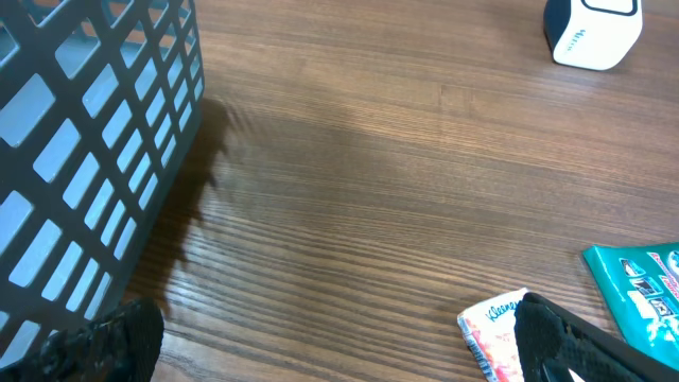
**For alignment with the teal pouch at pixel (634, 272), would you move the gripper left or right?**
right

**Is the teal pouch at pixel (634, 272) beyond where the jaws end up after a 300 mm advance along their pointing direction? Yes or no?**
No

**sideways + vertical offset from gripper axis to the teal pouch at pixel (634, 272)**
Right: 242 mm and down: 110 mm

